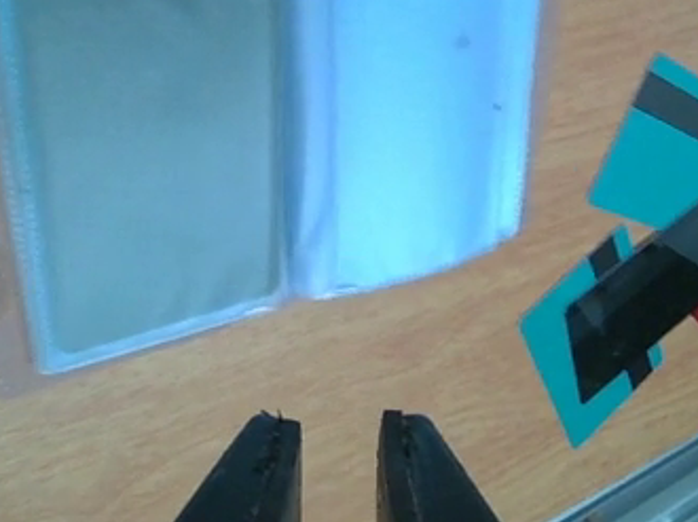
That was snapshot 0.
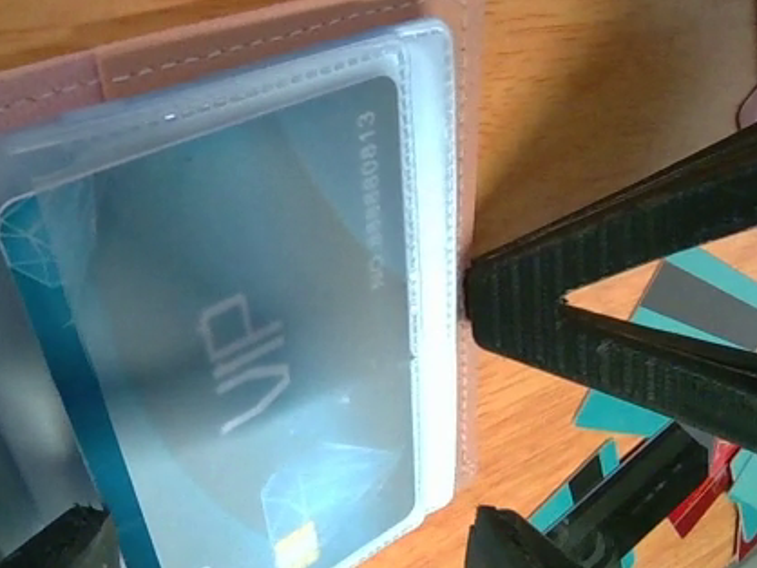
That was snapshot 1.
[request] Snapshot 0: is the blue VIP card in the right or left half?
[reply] right
